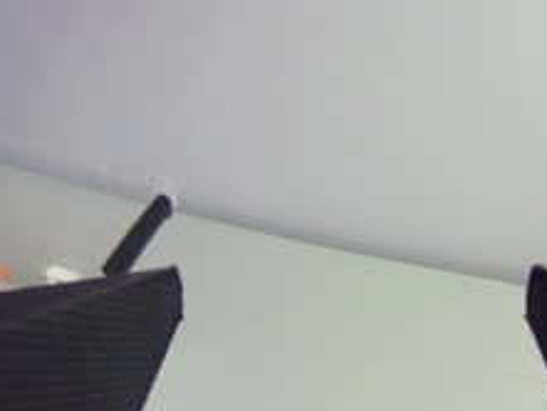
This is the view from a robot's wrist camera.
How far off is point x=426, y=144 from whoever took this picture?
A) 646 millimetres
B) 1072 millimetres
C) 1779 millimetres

A

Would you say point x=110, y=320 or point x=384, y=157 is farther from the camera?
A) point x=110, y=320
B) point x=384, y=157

B

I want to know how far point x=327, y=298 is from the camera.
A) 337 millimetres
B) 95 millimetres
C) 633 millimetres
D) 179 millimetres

C

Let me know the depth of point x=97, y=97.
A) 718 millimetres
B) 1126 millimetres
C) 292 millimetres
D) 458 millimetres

A

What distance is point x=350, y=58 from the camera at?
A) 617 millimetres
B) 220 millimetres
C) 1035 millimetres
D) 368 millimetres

A

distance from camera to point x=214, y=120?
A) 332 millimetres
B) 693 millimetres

B

